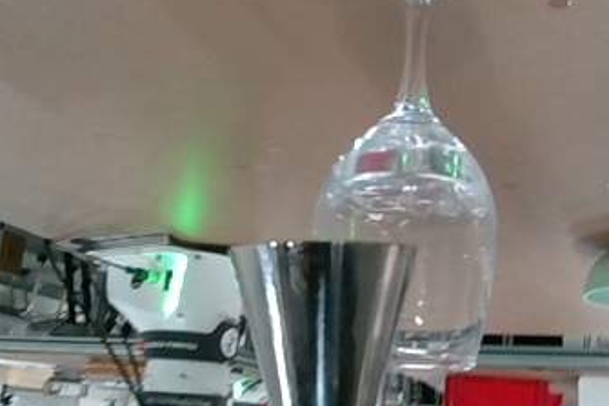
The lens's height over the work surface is 225 mm.
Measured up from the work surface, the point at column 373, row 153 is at 115 mm.
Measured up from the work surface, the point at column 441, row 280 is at 162 mm.
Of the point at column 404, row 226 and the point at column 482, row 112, the point at column 404, row 226 is higher.
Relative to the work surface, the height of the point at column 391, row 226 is 142 mm.
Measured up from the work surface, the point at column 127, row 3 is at 0 mm.
